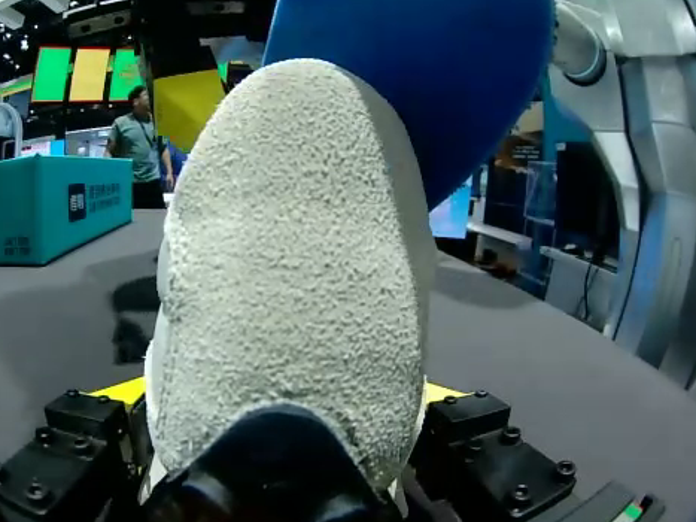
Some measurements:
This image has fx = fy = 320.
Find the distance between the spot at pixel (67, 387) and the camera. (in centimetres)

11 cm

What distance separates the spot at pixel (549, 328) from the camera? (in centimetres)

26 cm

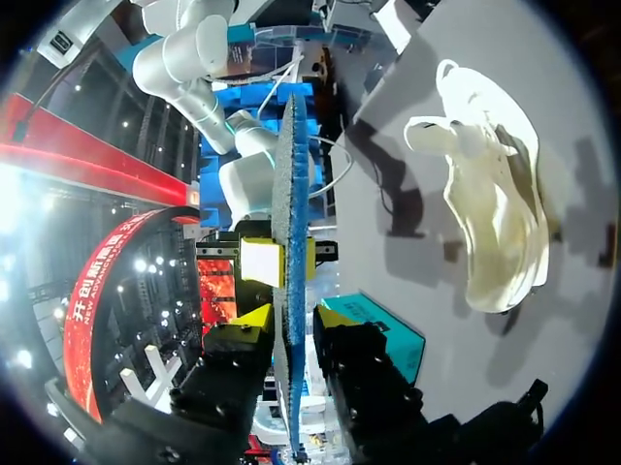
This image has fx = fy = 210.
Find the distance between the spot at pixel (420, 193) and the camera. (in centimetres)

35 cm

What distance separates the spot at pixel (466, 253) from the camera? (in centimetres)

24 cm

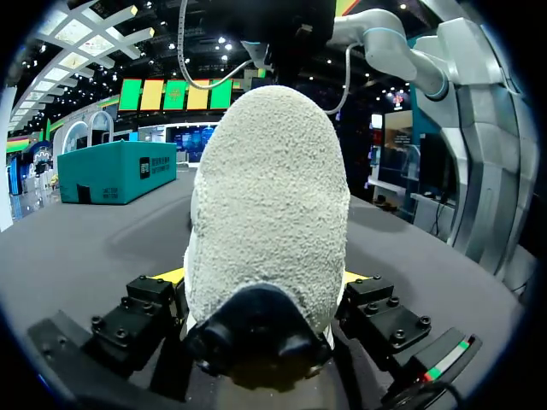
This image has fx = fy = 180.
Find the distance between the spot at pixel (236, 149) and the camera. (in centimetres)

7 cm

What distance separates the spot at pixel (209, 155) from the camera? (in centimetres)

7 cm

